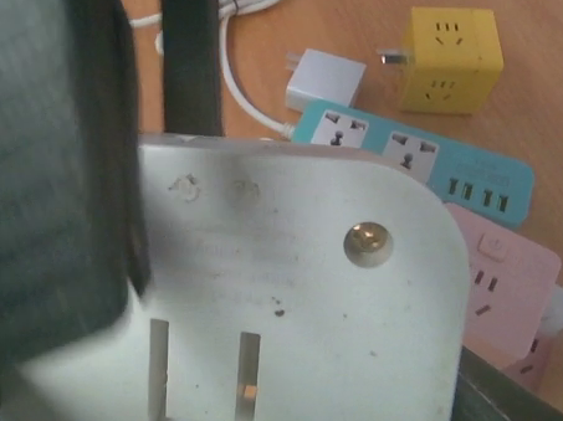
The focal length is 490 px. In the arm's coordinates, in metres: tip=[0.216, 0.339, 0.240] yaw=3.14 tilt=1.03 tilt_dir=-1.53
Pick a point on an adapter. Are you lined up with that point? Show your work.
Adapter: pixel (450, 56)
Spot straight below the gripper: (213, 337)
Error right in the image: about 0.154 m
Error up in the image: about 0.226 m
Image right, in the arm's axes = (cos(yaw), sin(yaw)) = (cos(3.14), sin(3.14)) = (-1.000, 0.002)
Image up, in the arm's axes = (-sin(yaw), cos(yaw)) = (-0.002, -1.000)
Move = error right * image right + error up * image up = 0.154 * (-1.000, 0.002) + 0.226 * (-0.002, -1.000) = (-0.154, -0.226) m
Target = tip + move = (0.216, 0.339) + (-0.154, -0.226) = (0.062, 0.113) m
Length of the move = sqrt((-0.154)^2 + (-0.226)^2) = 0.273 m
Lined up (within 0.02 m)? 0.273 >= 0.02, so no
